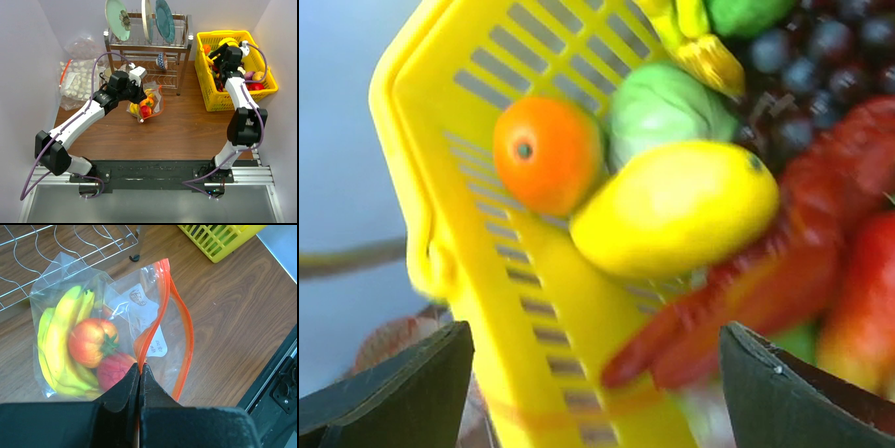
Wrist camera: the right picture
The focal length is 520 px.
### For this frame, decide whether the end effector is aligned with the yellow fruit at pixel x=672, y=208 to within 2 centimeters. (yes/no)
No

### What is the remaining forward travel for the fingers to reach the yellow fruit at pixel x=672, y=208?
8.4 centimeters or so.

